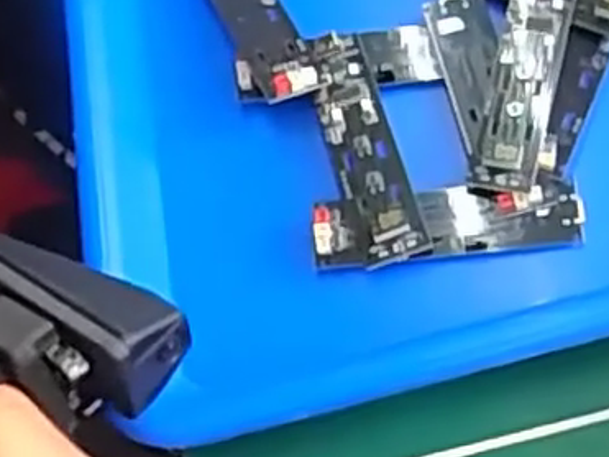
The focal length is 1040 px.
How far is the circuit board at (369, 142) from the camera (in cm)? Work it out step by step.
Endpoints: (332, 35), (378, 267)
Actual size ≈ 8.4 cm
Size in the image = √((378 − 332)² + (267 − 35)²) = 237 px
Depth = focal length × actual size / size in the image = 1040 × 8.4 / 237 = 36.9 cm
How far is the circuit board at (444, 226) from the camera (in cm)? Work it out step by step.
Endpoints: (312, 236), (583, 209)
Actual size ≈ 9.3 cm
Size in the image = √((583 − 312)² + (236 − 209)²) = 272 px
Depth = focal length × actual size / size in the image = 1040 × 9.3 / 272 = 35.6 cm
